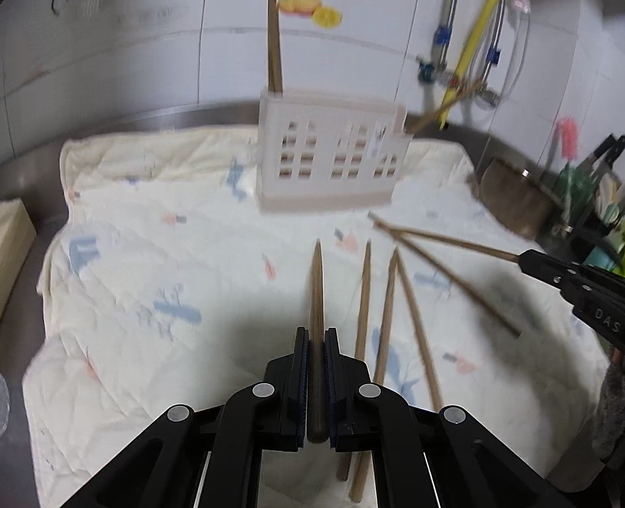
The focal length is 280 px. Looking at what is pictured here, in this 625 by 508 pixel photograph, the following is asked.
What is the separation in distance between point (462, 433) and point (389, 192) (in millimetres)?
360

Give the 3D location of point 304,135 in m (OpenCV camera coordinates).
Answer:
(-0.009, -0.125, 0.272)

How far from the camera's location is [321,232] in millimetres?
314

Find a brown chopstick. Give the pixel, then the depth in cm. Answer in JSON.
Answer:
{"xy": [316, 285], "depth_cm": 24.8}

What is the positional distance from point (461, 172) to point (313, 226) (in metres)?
0.41

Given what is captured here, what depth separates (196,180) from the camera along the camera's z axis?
0.34 metres

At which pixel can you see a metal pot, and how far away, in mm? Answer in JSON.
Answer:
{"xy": [515, 197], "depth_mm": 363}

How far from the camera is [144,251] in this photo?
0.821 feet

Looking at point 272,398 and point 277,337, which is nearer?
point 272,398

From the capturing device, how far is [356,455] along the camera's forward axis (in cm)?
14.4

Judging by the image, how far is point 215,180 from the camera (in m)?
0.36

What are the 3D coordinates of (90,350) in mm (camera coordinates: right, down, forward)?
(-182, 76, 161)

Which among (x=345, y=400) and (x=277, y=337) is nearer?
(x=345, y=400)

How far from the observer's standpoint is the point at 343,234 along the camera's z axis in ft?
1.03

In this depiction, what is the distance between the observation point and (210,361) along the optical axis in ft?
0.60

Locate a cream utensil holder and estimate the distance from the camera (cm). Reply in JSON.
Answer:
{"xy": [330, 156], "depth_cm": 29.8}

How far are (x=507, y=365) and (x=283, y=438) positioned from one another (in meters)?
0.25

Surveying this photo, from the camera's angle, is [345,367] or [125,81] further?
[125,81]

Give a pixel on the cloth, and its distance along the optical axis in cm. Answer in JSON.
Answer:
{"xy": [144, 264], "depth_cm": 23.9}

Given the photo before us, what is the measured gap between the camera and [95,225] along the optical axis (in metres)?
0.26

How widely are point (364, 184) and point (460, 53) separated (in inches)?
15.20
